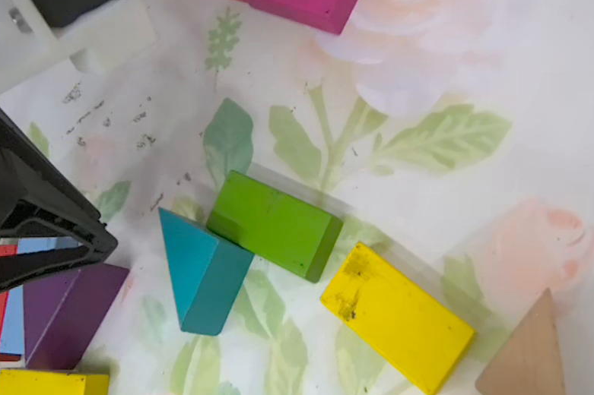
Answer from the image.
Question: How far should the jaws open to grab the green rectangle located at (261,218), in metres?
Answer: 0.029 metres

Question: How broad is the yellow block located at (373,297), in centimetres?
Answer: 2.9 centimetres

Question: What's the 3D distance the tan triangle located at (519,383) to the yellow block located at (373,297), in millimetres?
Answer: 65 millimetres

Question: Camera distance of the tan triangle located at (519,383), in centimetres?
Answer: 17.1 centimetres

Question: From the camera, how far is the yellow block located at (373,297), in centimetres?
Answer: 20.9 centimetres

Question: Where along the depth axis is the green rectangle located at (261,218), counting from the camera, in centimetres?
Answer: 23.5 centimetres

